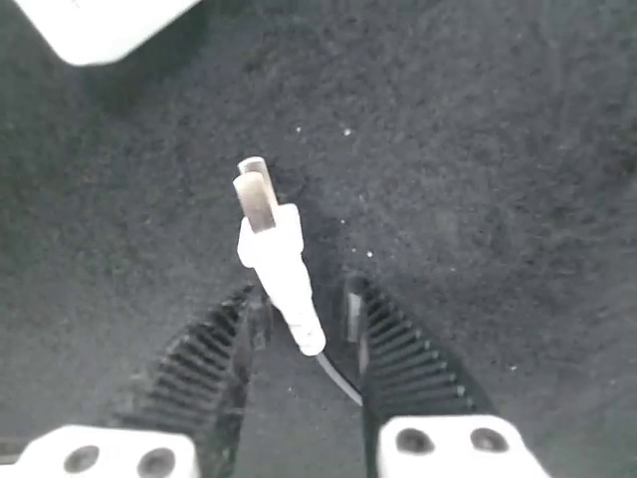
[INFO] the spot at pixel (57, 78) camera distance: 10.5 cm
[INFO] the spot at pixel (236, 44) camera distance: 10.2 cm
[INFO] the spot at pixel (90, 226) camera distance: 12.0 cm
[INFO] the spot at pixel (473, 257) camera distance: 12.5 cm
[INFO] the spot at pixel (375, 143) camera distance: 11.1 cm
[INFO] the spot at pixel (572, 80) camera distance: 10.6 cm
